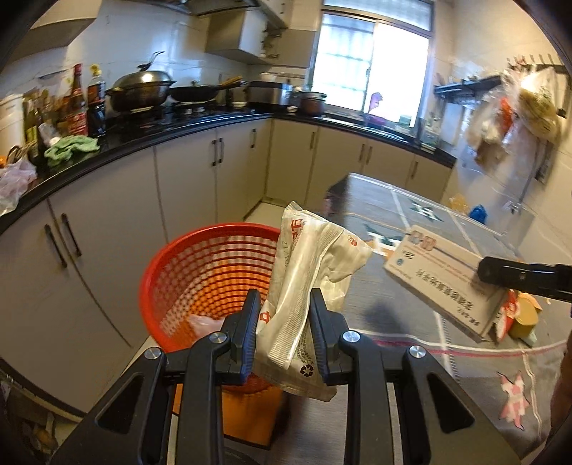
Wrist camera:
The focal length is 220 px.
From the viewpoint of this photo, the spot at pixel x=416, y=338 is 181 millimetres away.
Judging by eye, the spot at pixel x=293, y=76 is 1684 millimetres from the camera.
The red basket at x=200, y=265 sits 289 millimetres from the camera.
Comparing the crumpled white wrapper at x=307, y=286 and the black counter at x=150, y=140, the more distant object is the black counter.
The image puts the box at x=440, y=286 at a depth of 135 millimetres.
